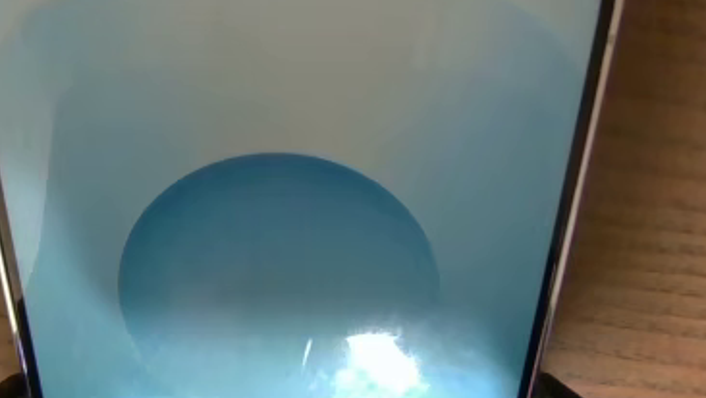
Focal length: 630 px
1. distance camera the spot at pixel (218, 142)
approximately 2.8in
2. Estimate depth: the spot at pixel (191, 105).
approximately 2.7in
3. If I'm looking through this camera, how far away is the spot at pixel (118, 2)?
approximately 2.5in
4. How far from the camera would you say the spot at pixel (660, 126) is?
approximately 3.3in
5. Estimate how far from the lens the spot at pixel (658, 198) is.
approximately 3.5in
